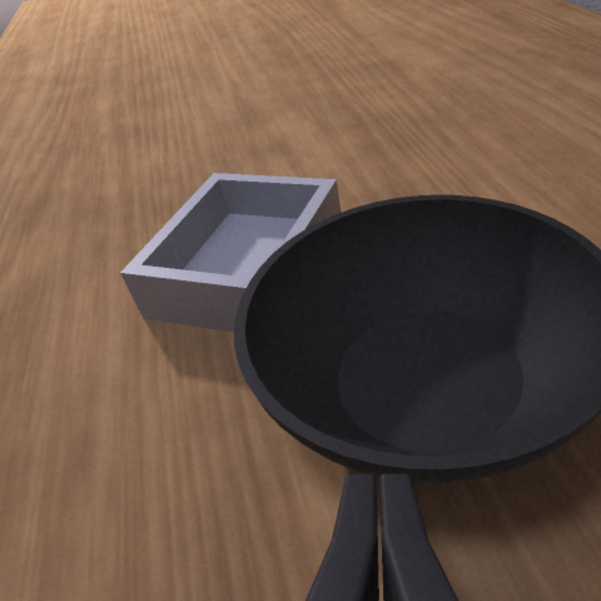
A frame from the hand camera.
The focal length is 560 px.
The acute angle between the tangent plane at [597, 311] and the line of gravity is 25°.
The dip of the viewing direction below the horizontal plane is 40°.
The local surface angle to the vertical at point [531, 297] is 41°.
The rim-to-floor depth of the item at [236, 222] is 2.7 cm.
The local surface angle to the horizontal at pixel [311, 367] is 44°.
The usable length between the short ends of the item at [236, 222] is 9.5 cm.
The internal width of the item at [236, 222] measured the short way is 7.4 cm.
